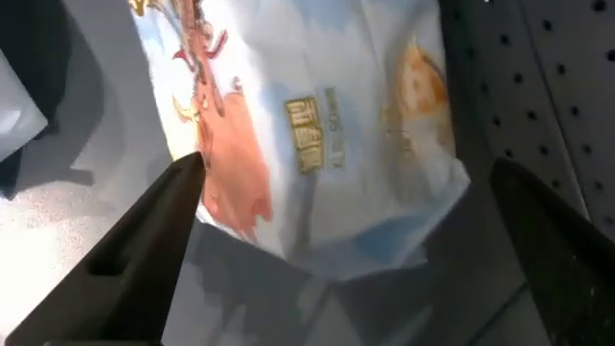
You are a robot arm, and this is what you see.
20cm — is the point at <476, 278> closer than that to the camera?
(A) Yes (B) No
(B)

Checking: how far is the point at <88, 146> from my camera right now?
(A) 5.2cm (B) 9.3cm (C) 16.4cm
(C)

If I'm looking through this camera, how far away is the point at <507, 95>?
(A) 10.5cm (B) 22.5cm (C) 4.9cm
(B)

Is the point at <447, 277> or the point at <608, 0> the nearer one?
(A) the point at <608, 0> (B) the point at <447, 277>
(A)

